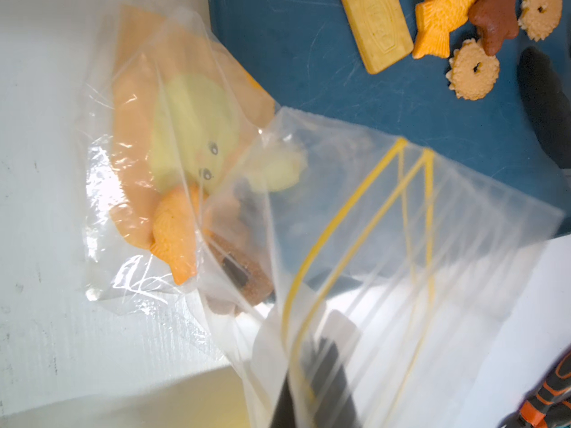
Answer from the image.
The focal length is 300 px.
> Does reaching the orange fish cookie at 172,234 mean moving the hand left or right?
Left.
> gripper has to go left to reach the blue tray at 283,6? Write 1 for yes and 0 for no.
1
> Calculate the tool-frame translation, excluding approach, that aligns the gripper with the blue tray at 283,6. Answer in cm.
Left: 1.9cm, then up: 9.4cm.
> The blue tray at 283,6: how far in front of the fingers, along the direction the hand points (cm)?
14.3cm.
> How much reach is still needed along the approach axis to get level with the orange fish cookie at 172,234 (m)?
0.077m.
